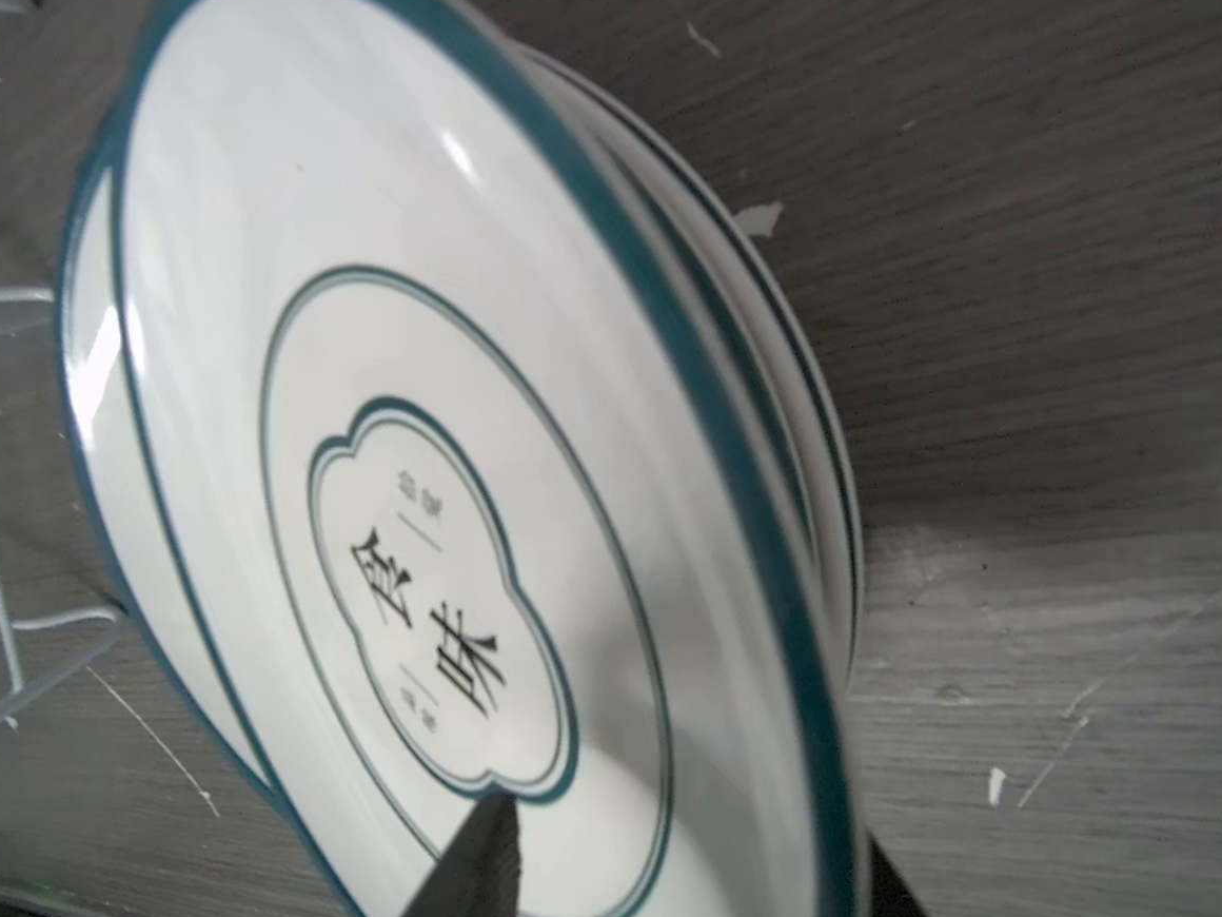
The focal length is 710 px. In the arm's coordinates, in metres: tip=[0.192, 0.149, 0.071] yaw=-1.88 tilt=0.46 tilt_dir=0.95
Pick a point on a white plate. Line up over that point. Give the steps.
White plate: pixel (432, 377)
Going straight down, the gripper lands at: (800, 599)
Error right in the picture: about -0.042 m
Error up in the picture: about 0.050 m
Picture right, in the arm's axes = (cos(yaw), sin(yaw)) = (cos(-1.88), sin(-1.88)) = (-0.304, -0.953)
Picture up, in the arm's axes = (-sin(yaw), cos(yaw)) = (0.953, -0.304)
Move = error right * picture right + error up * picture up = -0.042 * (-0.304, -0.953) + 0.050 * (0.953, -0.304) = (0.060, 0.025) m
Goal = tip + move = (0.192, 0.149) + (0.060, 0.025) = (0.252, 0.174) m
Distance to move = sqrt(0.060^2 + 0.025^2) = 0.065 m
Already lined up (within 0.02 m)? 0.065 >= 0.02, so no
